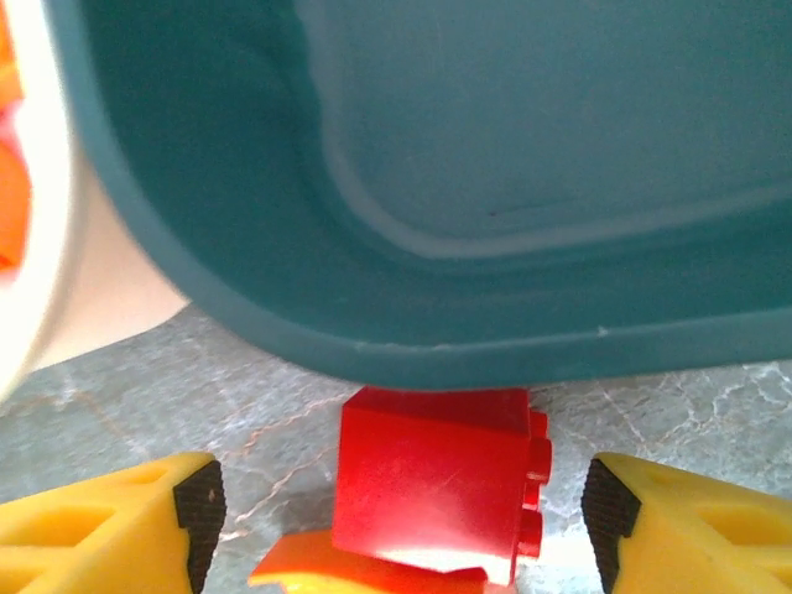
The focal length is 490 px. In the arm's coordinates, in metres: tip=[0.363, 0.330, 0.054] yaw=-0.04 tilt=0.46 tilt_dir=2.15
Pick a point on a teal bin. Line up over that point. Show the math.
Teal bin: at (408, 192)
Where the gripper would land: (407, 467)
Gap right in the image ≈ -0.007 m
Gap up in the image ≈ 0.058 m
Image right, in the arm's axes = (cos(yaw), sin(yaw)) = (cos(-0.04), sin(-0.04)) = (0.999, -0.040)
Image up, in the arm's axes = (-sin(yaw), cos(yaw)) = (0.040, 0.999)
Move = gap right · image right + gap up · image up = -0.007 · (0.999, -0.040) + 0.058 · (0.040, 0.999) = (-0.005, 0.058) m
New position = tip + move = (0.363, 0.330) + (-0.005, 0.058) = (0.358, 0.388) m
Distance to move = √((-0.005)² + 0.058²) = 0.058 m
Lined up before moving (within 0.02 m)? 0.058 ≥ 0.02, so no
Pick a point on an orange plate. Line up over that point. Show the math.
Orange plate: at (303, 562)
Where the gripper would land: (407, 467)
Gap right in the image ≈ -0.032 m
Gap up in the image ≈ -0.036 m
Image right, in the arm's axes = (cos(yaw), sin(yaw)) = (cos(-0.04), sin(-0.04)) = (0.999, -0.040)
Image up, in the arm's axes = (-sin(yaw), cos(yaw)) = (0.040, 0.999)
Move = gap right · image right + gap up · image up = -0.032 · (0.999, -0.040) + (-0.036) · (0.040, 0.999) = (-0.033, -0.035) m
New position = tip + move = (0.363, 0.330) + (-0.033, -0.035) = (0.330, 0.295) m
Distance to move = √((-0.033)² + (-0.035)²) = 0.048 m
Lined up before moving (within 0.02 m)? 0.048 ≥ 0.02, so no
